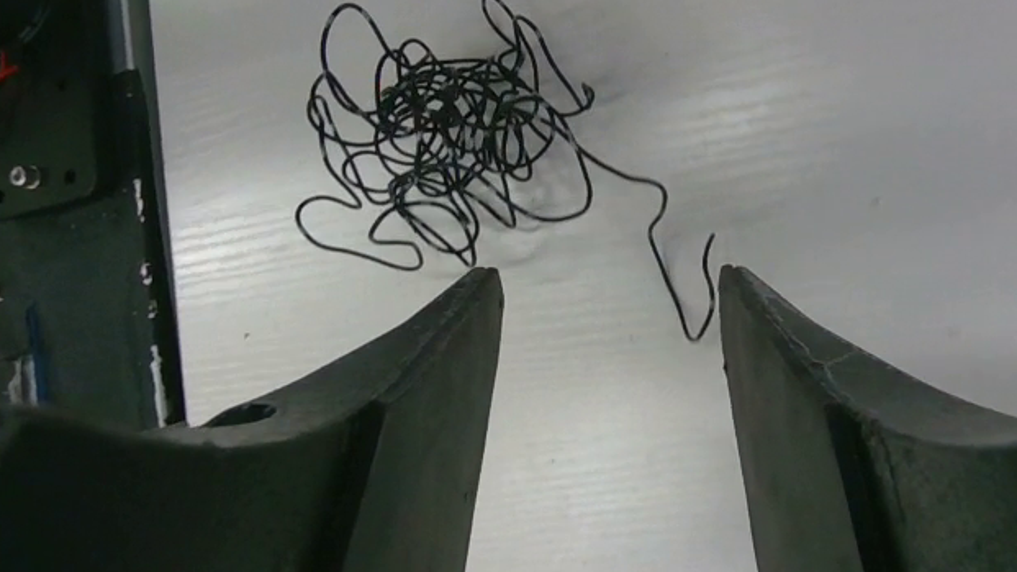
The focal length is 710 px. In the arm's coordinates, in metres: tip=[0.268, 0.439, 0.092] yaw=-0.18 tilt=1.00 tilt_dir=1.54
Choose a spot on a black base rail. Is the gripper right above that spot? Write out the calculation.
Black base rail: pixel (38, 131)
Where the gripper would land: (669, 275)
Error right in the image ~ -0.266 m
Error up in the image ~ 0.059 m
Image right, in the arm's axes = (cos(yaw), sin(yaw)) = (cos(-0.18), sin(-0.18)) = (0.984, -0.179)
Image up, in the arm's axes = (-sin(yaw), cos(yaw)) = (0.179, 0.984)
Move = error right * image right + error up * image up = -0.266 * (0.984, -0.179) + 0.059 * (0.179, 0.984) = (-0.251, 0.106) m
Goal = tip + move = (0.268, 0.439) + (-0.251, 0.106) = (0.017, 0.545) m
Distance to move = sqrt((-0.251)**2 + 0.106**2) = 0.272 m
Lined up (within 0.02 m)? 0.272 >= 0.02, so no
